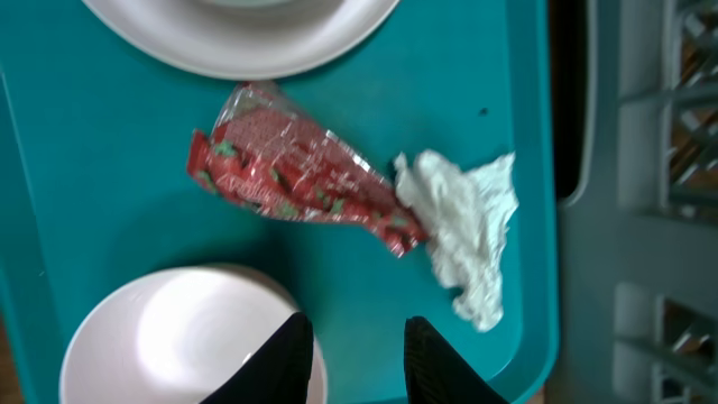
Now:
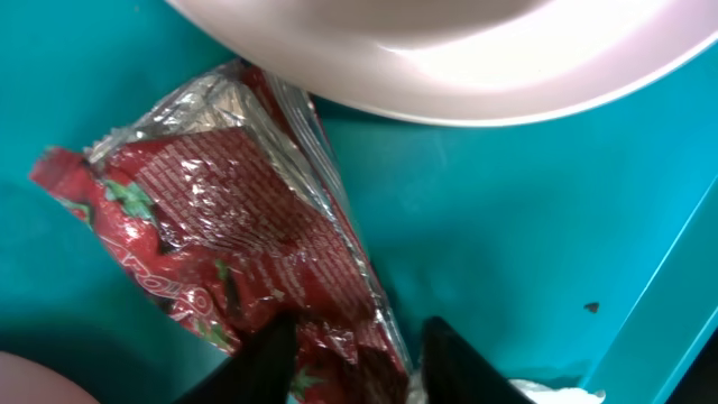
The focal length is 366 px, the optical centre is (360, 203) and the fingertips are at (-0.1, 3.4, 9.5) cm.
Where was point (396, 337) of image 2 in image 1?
[370, 168]
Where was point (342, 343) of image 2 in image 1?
[346, 181]
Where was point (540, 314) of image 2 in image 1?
[455, 129]
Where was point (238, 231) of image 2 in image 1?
[273, 145]
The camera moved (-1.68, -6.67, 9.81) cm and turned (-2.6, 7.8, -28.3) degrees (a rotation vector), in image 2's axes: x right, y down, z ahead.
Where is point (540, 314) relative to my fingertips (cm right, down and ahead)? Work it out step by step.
Match in image 1: (455, 129)
Lens distortion: small
Without the rotation = (455, 129) rotated by (2.6, -7.8, 28.3) degrees = (433, 156)
Disparity in y = 156 - 314 = -158 px
Pixels from centre = 156 - 203 = -47 px
Depth = (focal length * move down - pixels from centre * move ahead) / disparity = (366 * (-6.67) - (-47) * 9.81) / (-158) = (-2441.22 - (-461.07)) / (-158) = -1980.15 / (-158) = 12.5 cm
Right of the camera = (x - centre x) * depth / focal length = (540 - 360) * 12.5 / 366 = 6.1 cm
Down from the camera = (y - centre y) * depth / focal length = (314 - 203) * 12.5 / 366 = 3.8 cm
Offset = (right, down, depth) - fingertips = (6.1, 3.8, 12.5) - (-0.1, 3.4, 9.5) = (6.2, 0.4, 3.0) cm
Is that point where the fingertips would close? no
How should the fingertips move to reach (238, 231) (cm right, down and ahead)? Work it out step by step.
Match in image 1: (273, 145)
Lens distortion: small
Without the rotation = (273, 145) rotated by (2.6, -7.8, 28.3) degrees = (264, 78)
Disparity in y = 78 - 231 = -153 px
Pixels from centre = 78 - 203 = -125 px
Depth = (focal length * move down - pixels from centre * move ahead) / disparity = (366 * (-6.67) - (-125) * 9.81) / (-153) = (-2441.22 - (-1226.25)) / (-153) = -1214.97 / (-153) = 7.9 cm
Right of the camera = (x - centre x) * depth / focal length = (238 - 360) * 7.9 / 366 = -2.6 cm
Down from the camera = (y - centre y) * depth / focal length = (231 - 203) * 7.9 / 366 = 0.6 cm
Offset = (right, down, depth) - fingertips = (-2.6, 0.6, 7.9) - (-0.1, 3.4, 9.5) = (-2.5, -2.8, -1.6) cm
Is that point where the fingertips would close? no
